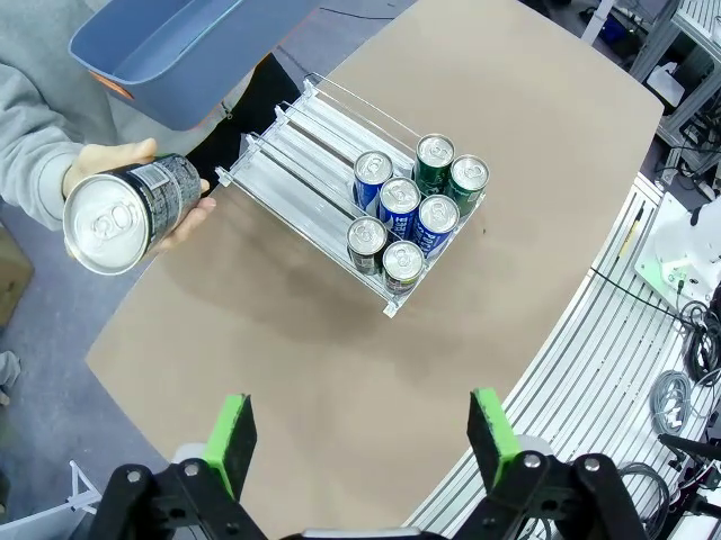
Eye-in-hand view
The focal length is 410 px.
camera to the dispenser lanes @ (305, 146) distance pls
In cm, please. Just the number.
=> 67.5
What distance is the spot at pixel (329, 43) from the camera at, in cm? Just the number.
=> 183.6
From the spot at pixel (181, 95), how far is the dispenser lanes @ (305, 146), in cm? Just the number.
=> 31.1
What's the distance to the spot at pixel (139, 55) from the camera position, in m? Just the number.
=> 0.449
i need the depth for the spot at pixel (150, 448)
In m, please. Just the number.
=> 1.404
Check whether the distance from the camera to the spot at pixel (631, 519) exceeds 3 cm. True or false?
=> true
